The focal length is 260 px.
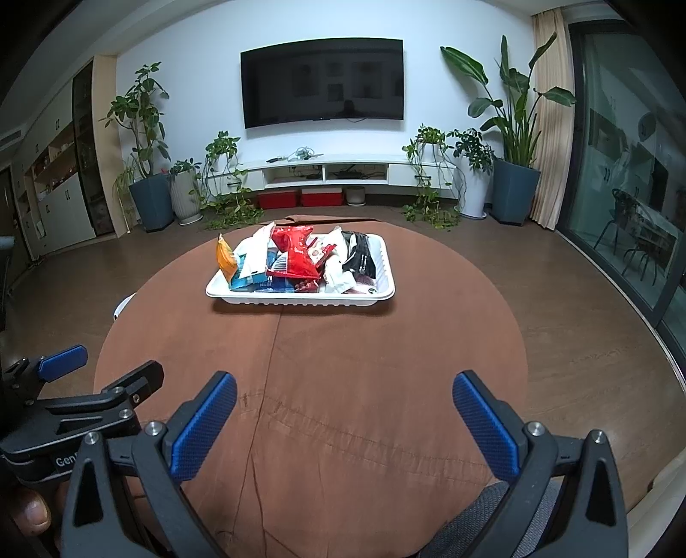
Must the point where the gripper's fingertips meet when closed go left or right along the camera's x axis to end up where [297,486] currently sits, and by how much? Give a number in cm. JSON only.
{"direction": "left", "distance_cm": 3.7}

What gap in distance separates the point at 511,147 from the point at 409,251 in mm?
1808

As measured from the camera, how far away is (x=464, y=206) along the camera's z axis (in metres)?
1.848

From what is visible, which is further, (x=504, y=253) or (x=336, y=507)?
(x=504, y=253)

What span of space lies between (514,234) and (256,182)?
205.3 cm

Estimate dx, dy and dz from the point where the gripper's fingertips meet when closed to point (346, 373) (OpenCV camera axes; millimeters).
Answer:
(3, 41, 131)

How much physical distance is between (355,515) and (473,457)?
0.109 metres

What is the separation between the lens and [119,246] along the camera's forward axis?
1.833 meters

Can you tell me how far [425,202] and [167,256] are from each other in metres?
1.910

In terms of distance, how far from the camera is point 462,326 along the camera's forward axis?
30.5 cm

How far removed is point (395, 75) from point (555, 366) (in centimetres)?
207.4

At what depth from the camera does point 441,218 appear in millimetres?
1770

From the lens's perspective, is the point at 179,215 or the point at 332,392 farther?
the point at 179,215

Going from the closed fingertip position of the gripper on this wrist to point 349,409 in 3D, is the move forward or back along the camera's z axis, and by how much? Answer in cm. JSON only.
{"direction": "forward", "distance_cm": 9.8}

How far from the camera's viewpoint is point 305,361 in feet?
0.901

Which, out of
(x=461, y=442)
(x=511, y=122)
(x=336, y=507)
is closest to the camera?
(x=336, y=507)

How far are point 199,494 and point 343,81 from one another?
2.224 metres

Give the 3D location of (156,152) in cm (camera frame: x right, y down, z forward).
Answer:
(-172.3, -132.6, 170.6)

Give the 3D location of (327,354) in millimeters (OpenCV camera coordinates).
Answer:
(-17, 63, 282)

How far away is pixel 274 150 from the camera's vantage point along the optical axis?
187.6 centimetres

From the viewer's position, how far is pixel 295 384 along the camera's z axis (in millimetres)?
251

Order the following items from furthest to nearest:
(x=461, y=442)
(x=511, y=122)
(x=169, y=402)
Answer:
(x=511, y=122) > (x=169, y=402) > (x=461, y=442)

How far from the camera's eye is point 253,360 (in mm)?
277

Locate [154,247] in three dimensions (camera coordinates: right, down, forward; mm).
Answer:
(-1512, -393, 1697)

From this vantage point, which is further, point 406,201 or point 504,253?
point 406,201

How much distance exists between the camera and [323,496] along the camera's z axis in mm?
161

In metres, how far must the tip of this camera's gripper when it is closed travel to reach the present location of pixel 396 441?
0.120
